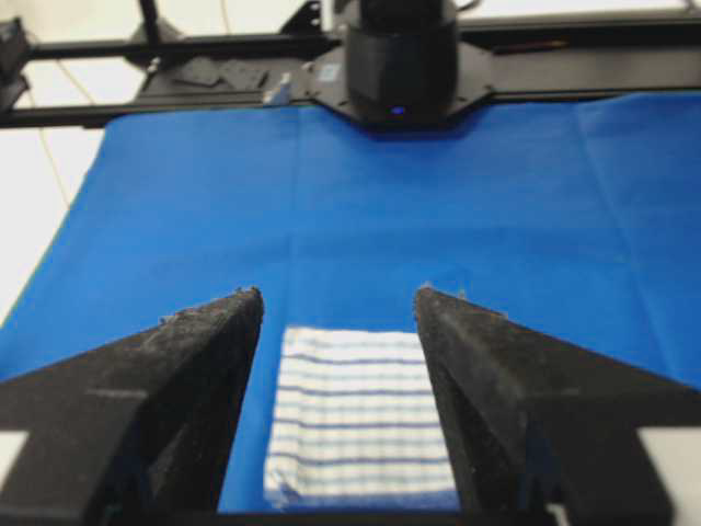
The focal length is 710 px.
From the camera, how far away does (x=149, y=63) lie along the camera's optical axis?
859mm

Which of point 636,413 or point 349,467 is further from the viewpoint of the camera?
point 349,467

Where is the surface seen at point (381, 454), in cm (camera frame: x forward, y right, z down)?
(46.6, 2.3, 11.8)

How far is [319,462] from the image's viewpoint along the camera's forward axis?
0.462 metres

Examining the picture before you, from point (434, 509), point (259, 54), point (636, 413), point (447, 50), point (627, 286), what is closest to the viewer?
point (636, 413)

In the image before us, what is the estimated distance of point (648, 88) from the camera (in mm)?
746

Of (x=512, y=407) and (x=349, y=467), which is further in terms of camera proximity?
(x=349, y=467)

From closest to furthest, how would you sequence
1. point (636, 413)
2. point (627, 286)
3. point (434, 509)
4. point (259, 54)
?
point (636, 413)
point (434, 509)
point (627, 286)
point (259, 54)

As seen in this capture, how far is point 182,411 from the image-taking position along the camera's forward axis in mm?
108

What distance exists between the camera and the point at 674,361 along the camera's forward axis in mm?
518

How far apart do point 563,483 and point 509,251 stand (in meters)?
0.549

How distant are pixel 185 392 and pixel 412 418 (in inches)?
15.41

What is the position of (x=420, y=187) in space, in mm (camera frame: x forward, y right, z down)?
(672, 70, -81)

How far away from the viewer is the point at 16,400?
0.285ft

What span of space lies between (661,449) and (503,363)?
26 mm

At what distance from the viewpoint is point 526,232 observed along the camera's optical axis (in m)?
0.624

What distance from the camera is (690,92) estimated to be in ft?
2.397

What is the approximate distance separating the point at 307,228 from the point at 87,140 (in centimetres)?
32.0

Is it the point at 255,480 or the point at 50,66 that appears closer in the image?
the point at 255,480

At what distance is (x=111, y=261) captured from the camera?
0.622m

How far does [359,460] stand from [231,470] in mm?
85

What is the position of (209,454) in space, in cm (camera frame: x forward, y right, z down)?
(12.4, -2.4, 3.1)

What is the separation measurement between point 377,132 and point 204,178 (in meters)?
0.182
